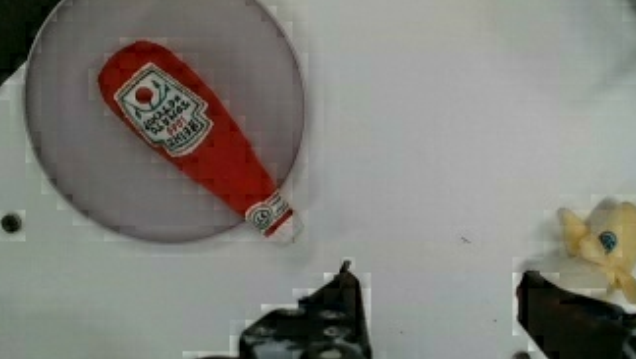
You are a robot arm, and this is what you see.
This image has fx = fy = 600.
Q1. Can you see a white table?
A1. Yes

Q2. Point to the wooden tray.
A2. I don't see a wooden tray.

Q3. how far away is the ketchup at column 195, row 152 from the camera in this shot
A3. About 48.8 cm.

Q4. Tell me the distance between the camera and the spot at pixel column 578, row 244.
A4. Roughly 54.0 cm from the viewpoint.

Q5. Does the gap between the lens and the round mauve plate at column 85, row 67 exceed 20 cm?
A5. Yes

